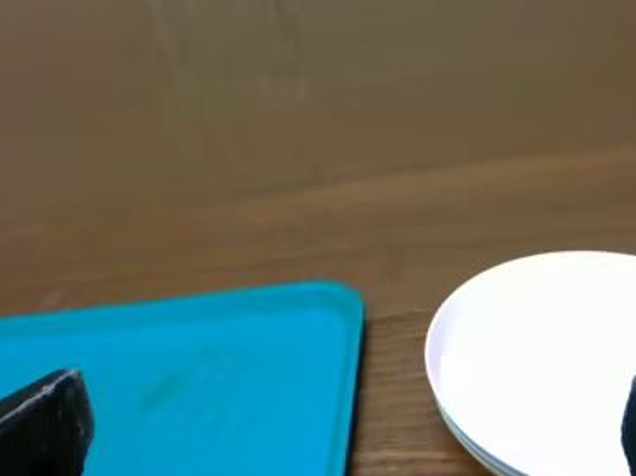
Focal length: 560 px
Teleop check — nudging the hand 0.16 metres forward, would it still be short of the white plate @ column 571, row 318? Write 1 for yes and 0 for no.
1
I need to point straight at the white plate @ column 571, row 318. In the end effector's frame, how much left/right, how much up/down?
Move 0.136 metres right and 0.146 metres down.
